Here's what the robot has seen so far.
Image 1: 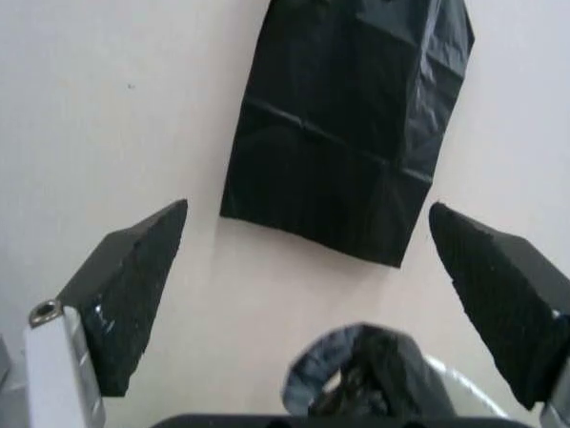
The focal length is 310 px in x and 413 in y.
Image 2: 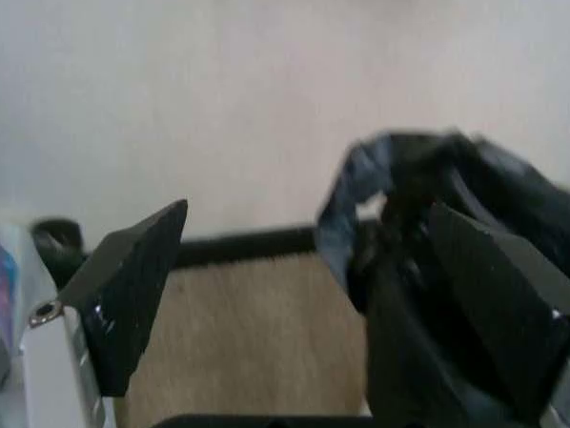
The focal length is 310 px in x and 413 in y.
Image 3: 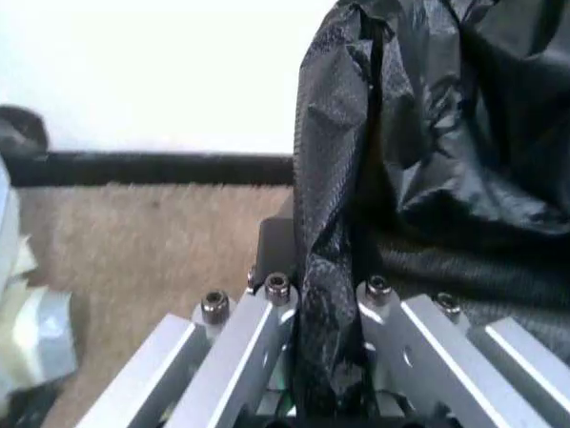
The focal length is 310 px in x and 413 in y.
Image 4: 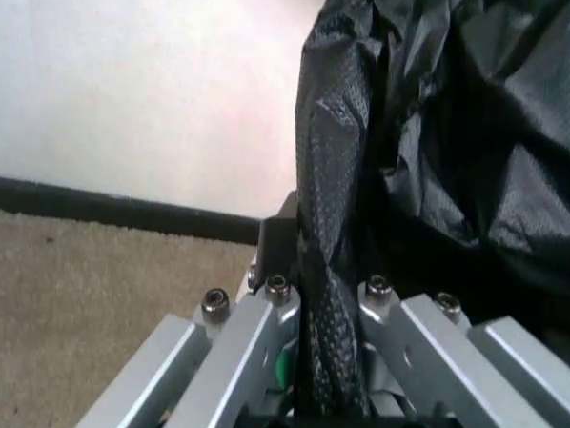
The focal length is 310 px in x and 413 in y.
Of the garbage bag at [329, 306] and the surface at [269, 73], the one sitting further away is the surface at [269, 73].
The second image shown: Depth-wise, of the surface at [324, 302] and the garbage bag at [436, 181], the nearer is the garbage bag at [436, 181].
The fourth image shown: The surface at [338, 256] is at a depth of 4 inches.
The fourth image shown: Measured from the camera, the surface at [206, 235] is 22 inches away.
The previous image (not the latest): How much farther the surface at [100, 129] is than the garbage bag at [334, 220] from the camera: 13 inches.
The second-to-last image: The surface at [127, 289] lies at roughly 16 inches from the camera.
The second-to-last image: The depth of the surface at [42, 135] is 17 inches.
